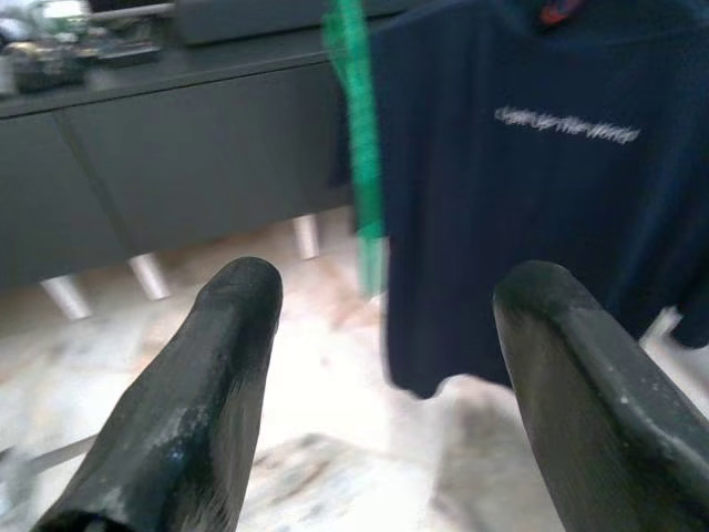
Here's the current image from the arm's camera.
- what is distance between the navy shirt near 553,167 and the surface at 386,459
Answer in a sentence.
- The direct distance between the navy shirt near 553,167 and the surface at 386,459 works out to 0.599 m.
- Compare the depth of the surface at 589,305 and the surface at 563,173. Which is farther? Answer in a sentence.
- Between the surface at 589,305 and the surface at 563,173, the greater distance from the camera belongs to the surface at 563,173.
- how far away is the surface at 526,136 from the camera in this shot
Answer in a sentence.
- From the viewpoint of this photo, the surface at 526,136 is 0.406 m away.
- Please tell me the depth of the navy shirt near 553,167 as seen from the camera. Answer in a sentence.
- The camera sees the navy shirt near 553,167 at a depth of 0.410 m.
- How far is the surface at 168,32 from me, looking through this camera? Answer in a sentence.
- From the viewpoint of this photo, the surface at 168,32 is 0.873 m away.
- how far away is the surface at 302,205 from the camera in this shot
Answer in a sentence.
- From the viewpoint of this photo, the surface at 302,205 is 0.975 m away.
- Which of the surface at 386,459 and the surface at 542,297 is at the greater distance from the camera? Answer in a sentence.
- For the surface at 386,459 versus the surface at 542,297, the deeper object is the surface at 386,459.
